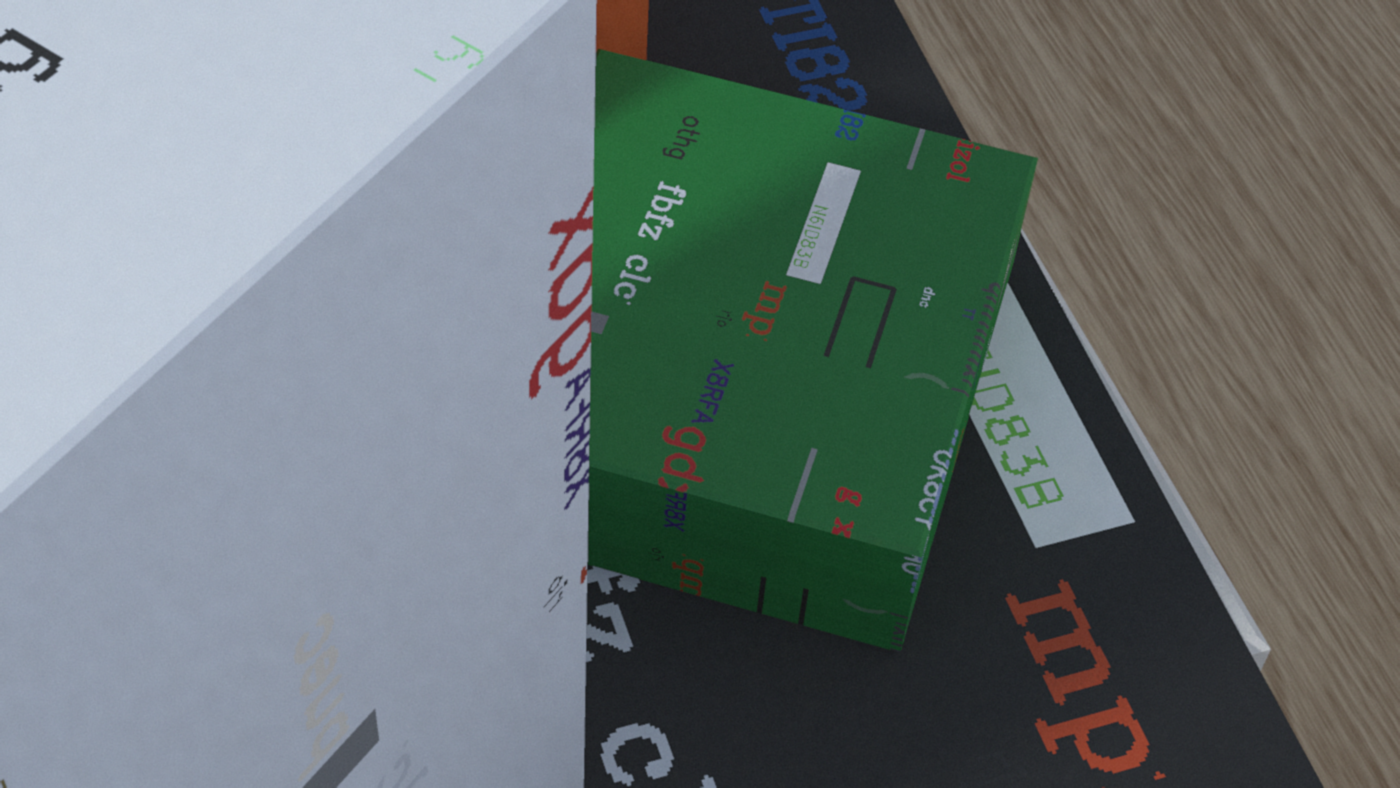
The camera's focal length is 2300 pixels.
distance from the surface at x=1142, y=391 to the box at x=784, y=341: 1132 millimeters.
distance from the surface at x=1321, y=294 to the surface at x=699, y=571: 1232 millimeters.
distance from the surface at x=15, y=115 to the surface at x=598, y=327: 168 millimeters.
